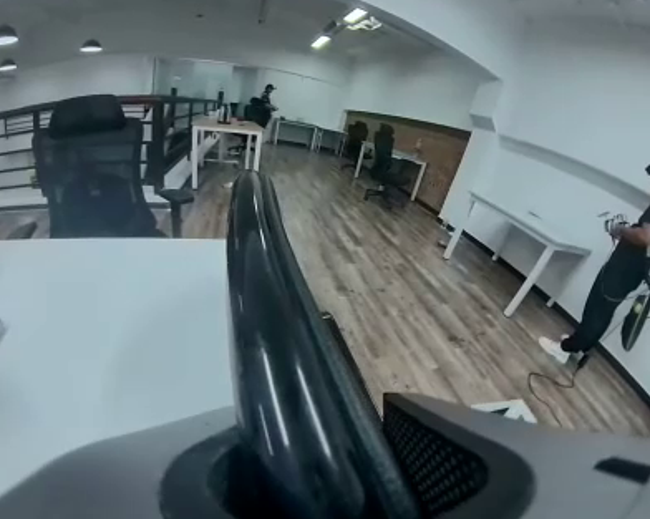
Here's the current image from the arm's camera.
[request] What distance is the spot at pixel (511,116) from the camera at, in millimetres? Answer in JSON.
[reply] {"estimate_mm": 2444}
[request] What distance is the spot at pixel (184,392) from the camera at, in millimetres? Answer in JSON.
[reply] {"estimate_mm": 219}
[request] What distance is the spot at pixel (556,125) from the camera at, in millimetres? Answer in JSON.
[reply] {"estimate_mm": 1930}
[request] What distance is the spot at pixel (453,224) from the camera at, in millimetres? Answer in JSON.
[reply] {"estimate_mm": 3439}
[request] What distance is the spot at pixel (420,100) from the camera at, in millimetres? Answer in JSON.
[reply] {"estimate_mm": 4153}
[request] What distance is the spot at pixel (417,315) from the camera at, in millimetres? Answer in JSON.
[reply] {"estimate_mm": 1620}
